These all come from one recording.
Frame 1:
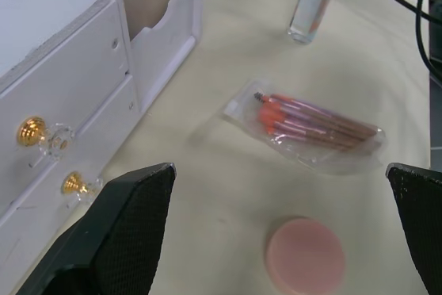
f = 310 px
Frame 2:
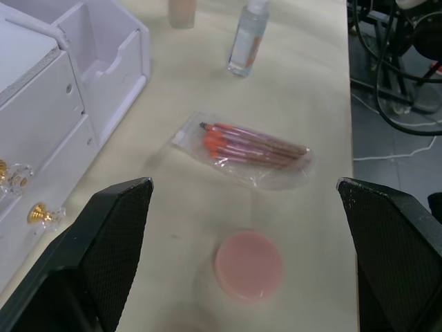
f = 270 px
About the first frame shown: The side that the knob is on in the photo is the left.
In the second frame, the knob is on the left.
